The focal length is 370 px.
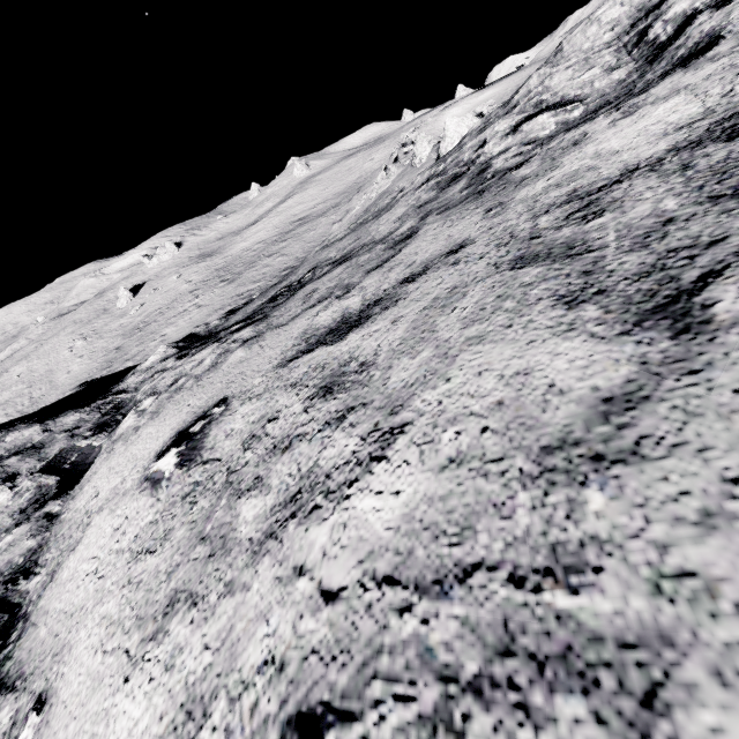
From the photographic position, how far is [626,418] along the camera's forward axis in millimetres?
1150

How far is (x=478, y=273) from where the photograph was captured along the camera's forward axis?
246 centimetres

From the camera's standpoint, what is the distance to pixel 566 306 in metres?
1.70

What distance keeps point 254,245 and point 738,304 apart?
175ft

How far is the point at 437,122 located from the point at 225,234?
144ft

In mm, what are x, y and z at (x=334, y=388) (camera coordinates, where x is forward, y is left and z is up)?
(2393, 228, -123)

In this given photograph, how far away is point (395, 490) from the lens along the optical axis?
1.48 m

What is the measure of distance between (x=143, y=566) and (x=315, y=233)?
40.9m

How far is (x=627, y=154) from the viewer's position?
2.72m

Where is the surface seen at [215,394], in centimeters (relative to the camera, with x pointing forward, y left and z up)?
(363, 152, -24)

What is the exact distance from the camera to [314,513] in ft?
5.46

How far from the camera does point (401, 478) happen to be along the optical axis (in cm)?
151

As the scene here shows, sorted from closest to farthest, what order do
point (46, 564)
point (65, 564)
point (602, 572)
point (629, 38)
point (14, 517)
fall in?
1. point (602, 572)
2. point (65, 564)
3. point (46, 564)
4. point (14, 517)
5. point (629, 38)

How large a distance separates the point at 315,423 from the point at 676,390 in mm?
1676

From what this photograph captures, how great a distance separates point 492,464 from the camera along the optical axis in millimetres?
1318

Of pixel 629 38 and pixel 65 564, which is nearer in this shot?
pixel 65 564

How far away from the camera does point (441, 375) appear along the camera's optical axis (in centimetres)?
183

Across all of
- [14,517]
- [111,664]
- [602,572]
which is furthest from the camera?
[14,517]

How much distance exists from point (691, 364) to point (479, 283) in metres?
1.32

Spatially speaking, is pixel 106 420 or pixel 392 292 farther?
pixel 106 420

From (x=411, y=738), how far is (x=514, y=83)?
47.6 m

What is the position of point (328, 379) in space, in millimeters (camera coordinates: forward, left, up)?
(2543, 282, -68)

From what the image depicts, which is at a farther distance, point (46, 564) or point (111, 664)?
point (46, 564)
